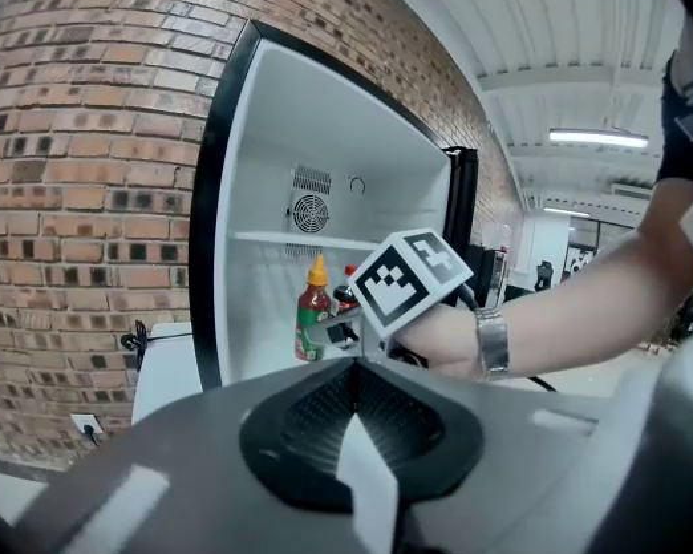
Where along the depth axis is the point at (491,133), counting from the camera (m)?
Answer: It's roughly 1.547 m from the lens.
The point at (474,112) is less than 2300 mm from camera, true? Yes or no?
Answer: yes
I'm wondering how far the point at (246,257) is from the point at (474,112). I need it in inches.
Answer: 80.3 in or so.
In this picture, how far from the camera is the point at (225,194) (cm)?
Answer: Somewhere near 14.4 cm.
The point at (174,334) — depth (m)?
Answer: Roughly 0.384 m.
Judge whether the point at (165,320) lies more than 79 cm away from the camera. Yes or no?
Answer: no
